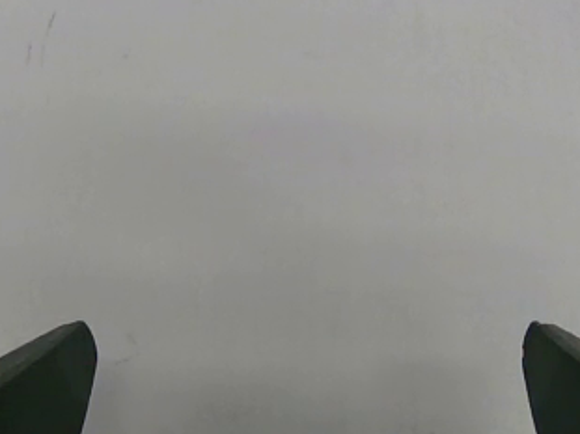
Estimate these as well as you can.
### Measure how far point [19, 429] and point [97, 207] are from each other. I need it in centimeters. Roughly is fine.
11

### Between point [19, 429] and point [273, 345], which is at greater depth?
point [273, 345]

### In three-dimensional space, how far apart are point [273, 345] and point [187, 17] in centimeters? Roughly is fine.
11

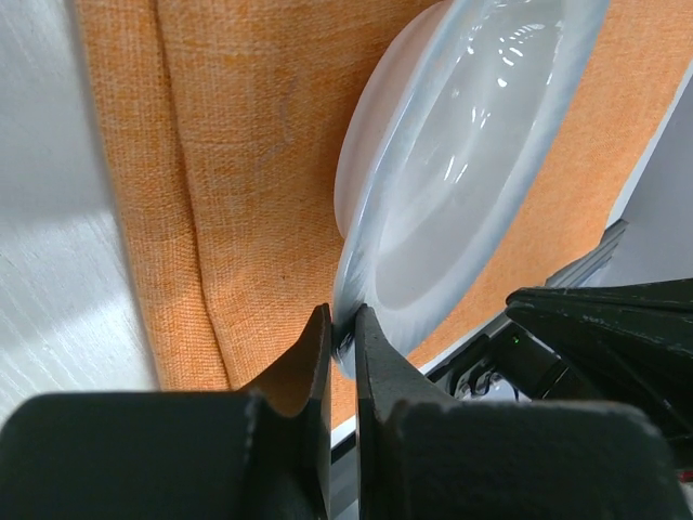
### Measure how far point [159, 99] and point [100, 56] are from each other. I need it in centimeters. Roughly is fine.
2

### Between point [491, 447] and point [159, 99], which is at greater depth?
point [159, 99]

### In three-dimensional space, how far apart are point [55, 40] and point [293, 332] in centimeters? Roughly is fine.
10

